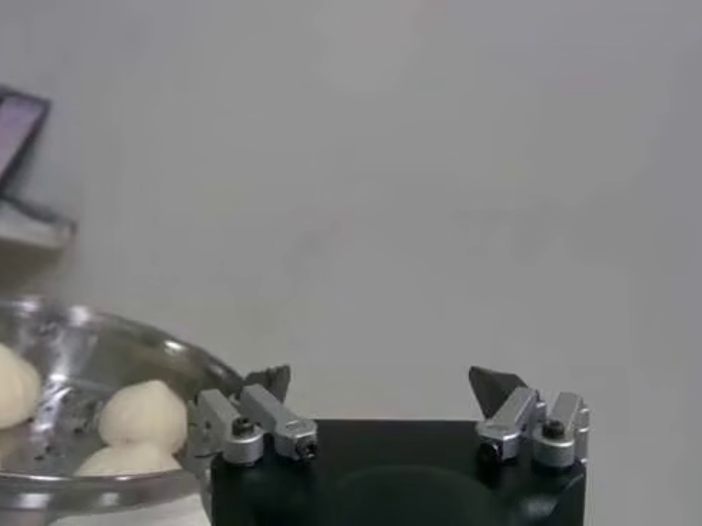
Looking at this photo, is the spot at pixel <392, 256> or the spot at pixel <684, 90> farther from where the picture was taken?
the spot at pixel <392, 256>
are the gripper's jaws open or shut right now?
wide open
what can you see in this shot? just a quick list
gripper, metal bowl, round white buns, dark-edged object, pale table
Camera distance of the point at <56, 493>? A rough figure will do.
22 centimetres
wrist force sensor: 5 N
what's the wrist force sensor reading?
the wrist force sensor reads 5 N.
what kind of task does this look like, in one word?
picking
